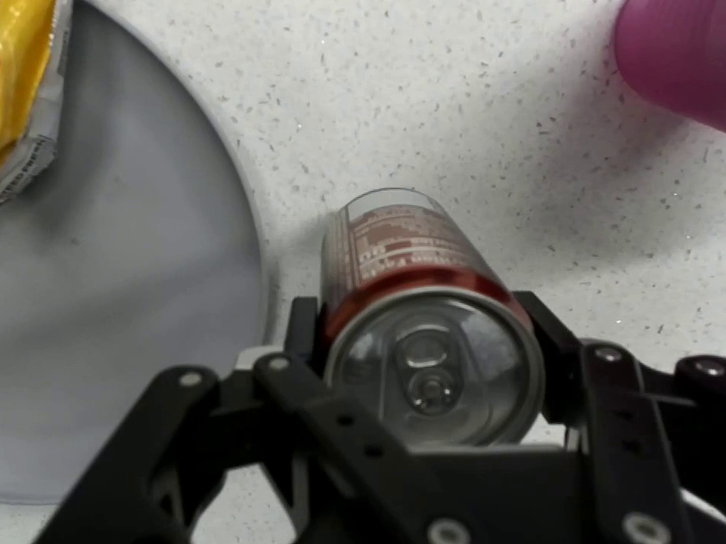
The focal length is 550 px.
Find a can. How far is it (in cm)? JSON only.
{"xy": [435, 353], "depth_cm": 14.2}
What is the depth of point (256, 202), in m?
0.250
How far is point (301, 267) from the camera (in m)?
0.260
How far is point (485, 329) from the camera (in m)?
0.138
